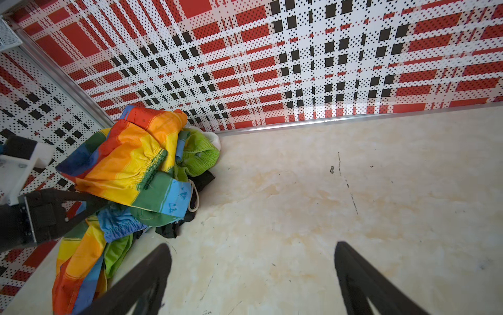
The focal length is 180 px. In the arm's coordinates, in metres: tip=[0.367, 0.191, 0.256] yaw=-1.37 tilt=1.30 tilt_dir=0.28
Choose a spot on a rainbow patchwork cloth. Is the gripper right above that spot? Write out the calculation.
Rainbow patchwork cloth: at (127, 161)
Going straight down, the gripper lands: below the picture
Error right in the picture ≈ -0.266 m
Error up in the picture ≈ 0.206 m
Picture right, in the arm's axes = (cos(yaw), sin(yaw)) = (cos(-1.37), sin(-1.37)) = (0.199, -0.980)
Picture up, in the arm's axes = (-sin(yaw), cos(yaw)) = (0.980, 0.199)
Move = error right · picture right + error up · picture up = -0.266 · (0.199, -0.980) + 0.206 · (0.980, 0.199) = (0.149, 0.302) m
Target = tip + move = (0.367, 0.191) + (0.149, 0.302) = (0.516, 0.493) m
Length of the move = √(0.149² + 0.302²) = 0.337 m
Lined up (within 0.02 m)? 0.337 ≥ 0.02, so no
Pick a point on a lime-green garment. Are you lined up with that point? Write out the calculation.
Lime-green garment: at (201, 155)
Going straight down, the gripper lands: below the picture
Error right in the picture ≈ -0.199 m
Error up in the picture ≈ 0.320 m
Picture right, in the arm's axes = (cos(yaw), sin(yaw)) = (cos(-1.37), sin(-1.37)) = (0.199, -0.980)
Picture up, in the arm's axes = (-sin(yaw), cos(yaw)) = (0.980, 0.199)
Move = error right · picture right + error up · picture up = -0.199 · (0.199, -0.980) + 0.320 · (0.980, 0.199) = (0.274, 0.259) m
Target = tip + move = (0.367, 0.191) + (0.274, 0.259) = (0.641, 0.450) m
Length of the move = √(0.274² + 0.259²) = 0.377 m
Lined up (within 0.02 m)? 0.377 ≥ 0.02, so no
